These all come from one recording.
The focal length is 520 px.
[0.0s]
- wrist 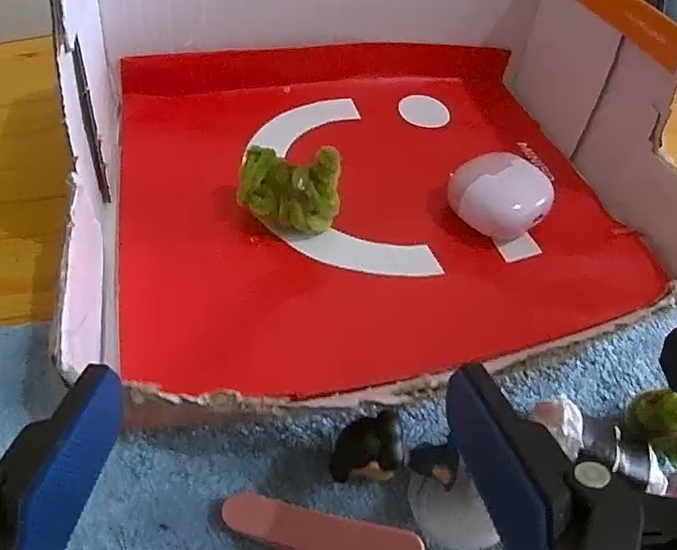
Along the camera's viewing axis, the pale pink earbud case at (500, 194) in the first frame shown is 22.6 cm out.
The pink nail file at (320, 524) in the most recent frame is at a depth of 13.6 cm.
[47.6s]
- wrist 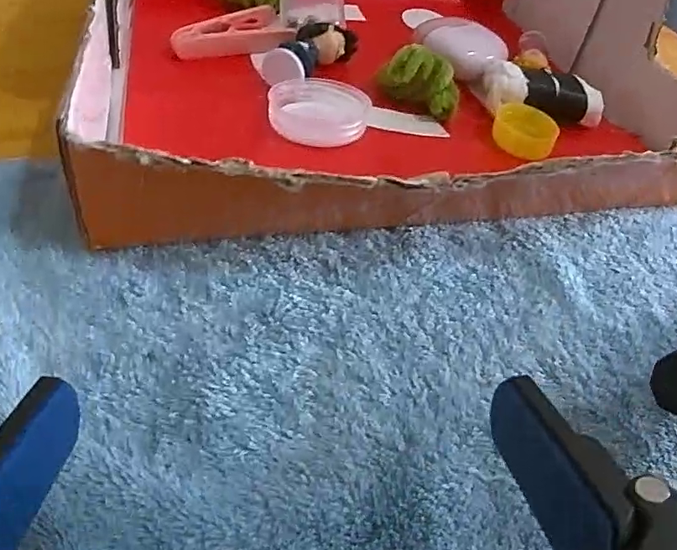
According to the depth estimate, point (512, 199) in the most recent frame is 17.6 cm from the camera.
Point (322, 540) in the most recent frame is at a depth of 11.4 cm.
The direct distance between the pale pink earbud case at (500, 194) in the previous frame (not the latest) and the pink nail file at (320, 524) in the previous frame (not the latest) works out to 16.1 cm.
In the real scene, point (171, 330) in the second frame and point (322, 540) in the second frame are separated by 7.1 cm, point to point.
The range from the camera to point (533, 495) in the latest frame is 9.2 cm.
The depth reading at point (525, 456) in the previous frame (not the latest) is 8.2 cm.
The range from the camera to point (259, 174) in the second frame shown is 12.3 cm.
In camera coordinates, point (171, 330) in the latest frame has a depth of 14.0 cm.
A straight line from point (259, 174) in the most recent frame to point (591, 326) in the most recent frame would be 12.8 cm long.
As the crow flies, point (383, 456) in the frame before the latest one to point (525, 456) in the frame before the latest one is 7.6 cm.
